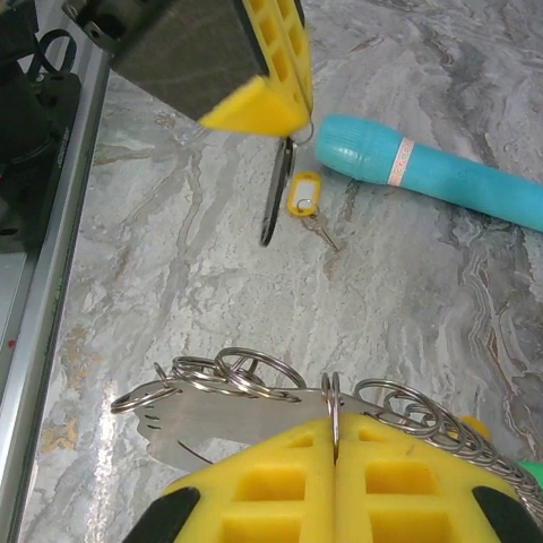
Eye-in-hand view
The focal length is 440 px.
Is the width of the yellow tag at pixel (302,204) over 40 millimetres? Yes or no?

No

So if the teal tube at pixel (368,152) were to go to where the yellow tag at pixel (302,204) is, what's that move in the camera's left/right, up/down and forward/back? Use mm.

48 millimetres left; 37 millimetres down; 5 millimetres forward

